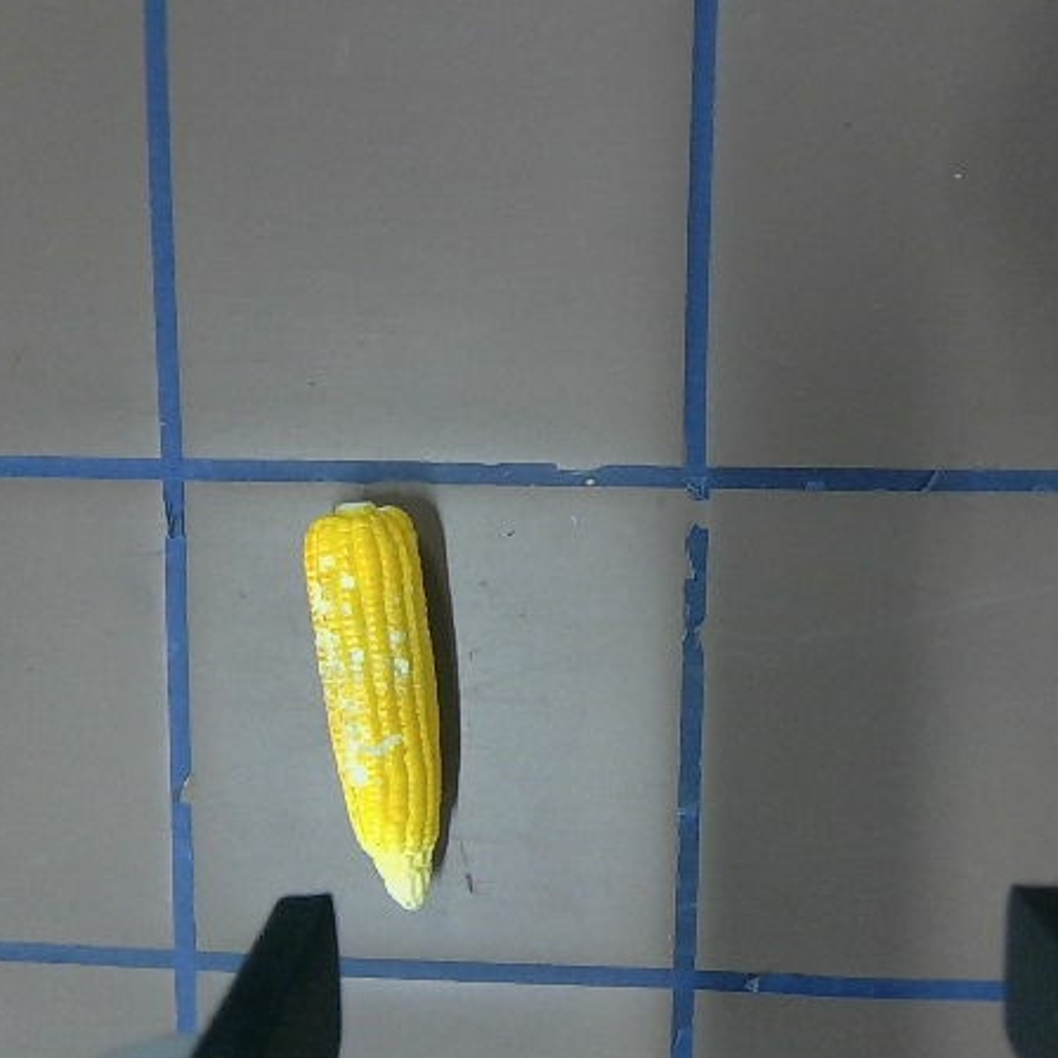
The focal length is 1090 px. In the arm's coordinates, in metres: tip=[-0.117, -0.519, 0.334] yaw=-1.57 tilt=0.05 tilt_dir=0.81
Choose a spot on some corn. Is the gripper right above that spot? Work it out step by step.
Corn: at (374, 655)
Spot straight below the gripper: (637, 590)
Error right in the image ≈ -0.110 m
Error up in the image ≈ -0.019 m
Image right, in the arm's axes = (cos(yaw), sin(yaw)) = (cos(-1.57), sin(-1.57)) = (0.001, -1.000)
Image up, in the arm's axes = (-sin(yaw), cos(yaw)) = (1.000, 0.001)
Move = error right × image right + error up × image up = -0.110 × (0.001, -1.000) + (-0.019) × (1.000, 0.001) = (-0.019, 0.110) m
New position = tip + move = (-0.117, -0.519) + (-0.019, 0.110) = (-0.136, -0.409) m
Length of the move = √((-0.019)² + 0.110²) = 0.112 m
Lined up (within 0.02 m)? 0.112 ≥ 0.02, so no
